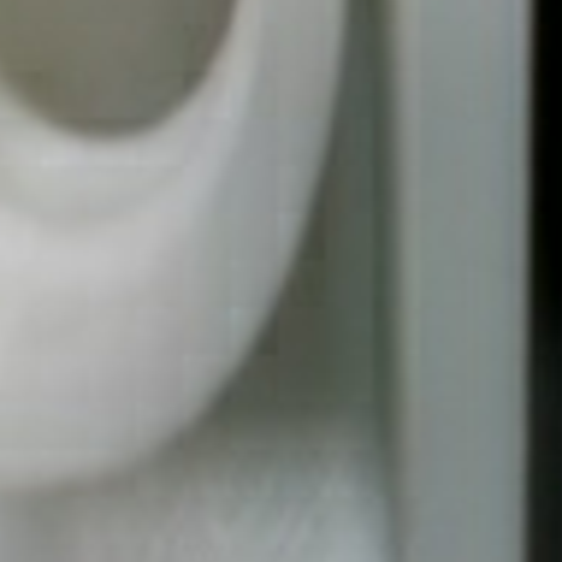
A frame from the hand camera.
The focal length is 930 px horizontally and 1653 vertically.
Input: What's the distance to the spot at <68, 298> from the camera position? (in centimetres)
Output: 7.7 cm, roughly.
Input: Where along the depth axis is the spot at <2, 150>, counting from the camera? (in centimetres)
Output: Roughly 7.9 cm from the viewpoint.
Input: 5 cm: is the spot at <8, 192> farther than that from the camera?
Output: Yes
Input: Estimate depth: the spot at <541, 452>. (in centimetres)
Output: 8.7 cm from the camera.
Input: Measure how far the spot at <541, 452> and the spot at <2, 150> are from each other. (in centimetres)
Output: roughly 5.0 cm
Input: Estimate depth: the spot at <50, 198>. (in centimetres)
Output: It's roughly 7.9 cm from the lens.
